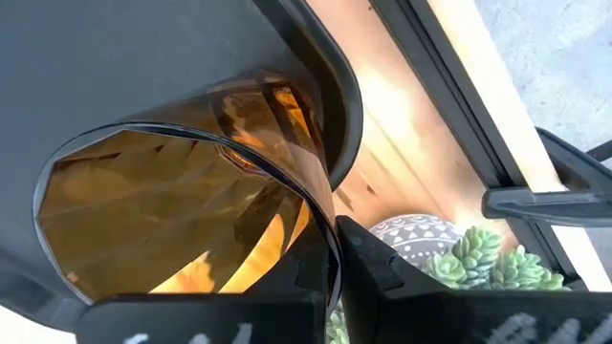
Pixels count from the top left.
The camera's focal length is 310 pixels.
**What distance is the spot at (x=20, y=45) from the camera at in mm? Answer in JSON.**
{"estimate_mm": 183}

**What's farther from the viewpoint: the spot at (x=161, y=202) or the spot at (x=484, y=96)? Answer in JSON.**
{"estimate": "spot at (x=484, y=96)"}

**Depth of the spot at (x=321, y=108) from the viewer in mm? Answer in JSON.**
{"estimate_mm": 188}

**Camera-wise, the spot at (x=31, y=82) or the spot at (x=512, y=235), which is closer? Answer in JSON.**
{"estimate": "spot at (x=31, y=82)"}

